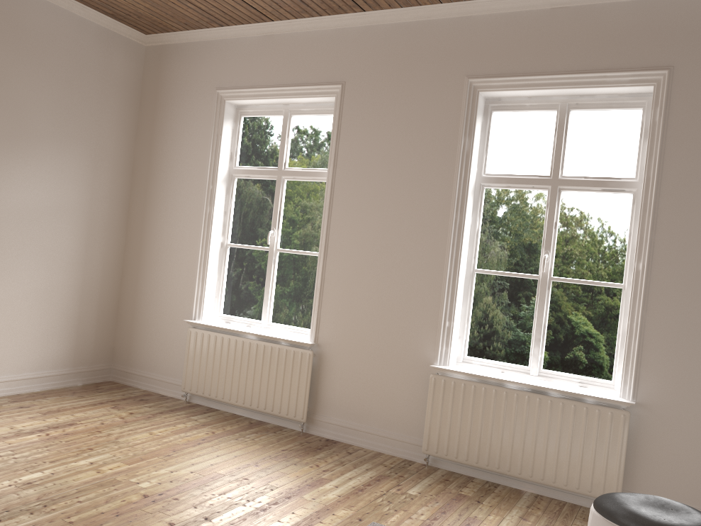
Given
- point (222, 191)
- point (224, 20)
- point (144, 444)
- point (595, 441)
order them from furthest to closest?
point (222, 191) > point (224, 20) > point (144, 444) > point (595, 441)

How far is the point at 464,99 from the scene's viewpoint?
4.22 meters

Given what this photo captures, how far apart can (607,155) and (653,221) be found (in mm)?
569

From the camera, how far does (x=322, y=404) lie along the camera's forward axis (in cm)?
462

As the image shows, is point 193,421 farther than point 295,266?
No

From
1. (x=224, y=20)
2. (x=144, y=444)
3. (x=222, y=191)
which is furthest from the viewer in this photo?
(x=222, y=191)

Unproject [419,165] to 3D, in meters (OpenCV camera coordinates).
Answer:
(0.48, -0.67, 4.35)

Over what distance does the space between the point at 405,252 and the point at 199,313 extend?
1930 millimetres

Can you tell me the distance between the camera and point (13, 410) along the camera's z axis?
14.5 feet

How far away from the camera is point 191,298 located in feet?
17.3

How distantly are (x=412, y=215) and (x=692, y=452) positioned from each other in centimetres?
220

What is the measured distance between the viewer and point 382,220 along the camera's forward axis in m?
4.46

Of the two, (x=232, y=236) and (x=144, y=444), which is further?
(x=232, y=236)

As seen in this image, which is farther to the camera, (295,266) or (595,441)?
(295,266)

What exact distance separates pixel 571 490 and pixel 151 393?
341 centimetres

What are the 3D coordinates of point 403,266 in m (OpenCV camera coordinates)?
(0.37, 0.03, 4.37)

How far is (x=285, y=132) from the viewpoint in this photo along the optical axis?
5.10m

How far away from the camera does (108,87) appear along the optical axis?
5.35 m

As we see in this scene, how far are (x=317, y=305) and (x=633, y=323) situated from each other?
2.15m

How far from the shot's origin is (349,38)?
4.67 meters

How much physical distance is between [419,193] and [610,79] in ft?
4.50

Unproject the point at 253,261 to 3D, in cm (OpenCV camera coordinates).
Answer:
(-81, -1, 523)

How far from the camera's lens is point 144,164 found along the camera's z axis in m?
5.59
